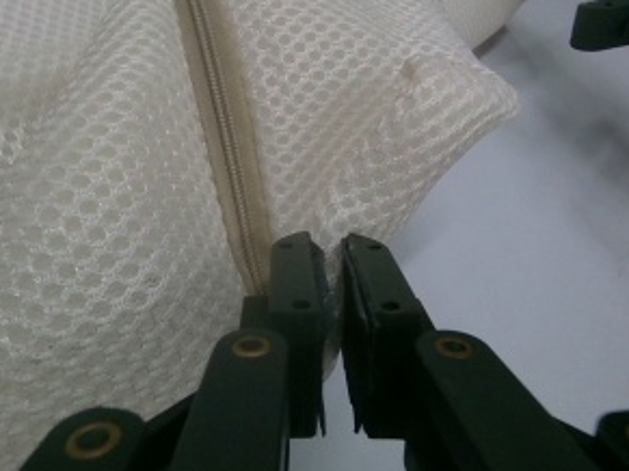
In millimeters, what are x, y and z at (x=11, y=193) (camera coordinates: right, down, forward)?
(-72, -10, 106)

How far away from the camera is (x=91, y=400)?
9.6cm

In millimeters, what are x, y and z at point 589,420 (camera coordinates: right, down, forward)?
(114, 77, 200)

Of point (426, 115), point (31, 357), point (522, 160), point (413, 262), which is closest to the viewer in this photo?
point (31, 357)

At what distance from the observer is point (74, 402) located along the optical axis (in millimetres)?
94

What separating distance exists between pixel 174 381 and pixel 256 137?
0.078 meters

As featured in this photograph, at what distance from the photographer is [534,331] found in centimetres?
20.9

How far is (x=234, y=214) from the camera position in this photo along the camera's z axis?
14.0 cm

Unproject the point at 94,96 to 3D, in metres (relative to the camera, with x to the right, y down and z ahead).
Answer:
(-0.061, -0.039, 0.126)

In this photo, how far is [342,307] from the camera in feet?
0.343

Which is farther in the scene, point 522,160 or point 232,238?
point 522,160

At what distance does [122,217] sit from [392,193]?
0.073 metres

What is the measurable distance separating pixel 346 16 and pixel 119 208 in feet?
0.360

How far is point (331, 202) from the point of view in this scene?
0.132 metres

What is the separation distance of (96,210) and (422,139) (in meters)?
0.088

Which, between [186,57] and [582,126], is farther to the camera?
[582,126]

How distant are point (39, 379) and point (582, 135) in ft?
1.144

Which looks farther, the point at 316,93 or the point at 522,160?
the point at 522,160

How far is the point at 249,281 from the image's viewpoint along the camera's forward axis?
0.135 m

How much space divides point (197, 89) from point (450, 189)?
12.7 centimetres

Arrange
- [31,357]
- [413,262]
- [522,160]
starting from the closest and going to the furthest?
[31,357] → [413,262] → [522,160]

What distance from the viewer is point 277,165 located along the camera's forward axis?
14.4 centimetres

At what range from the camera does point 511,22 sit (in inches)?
14.23
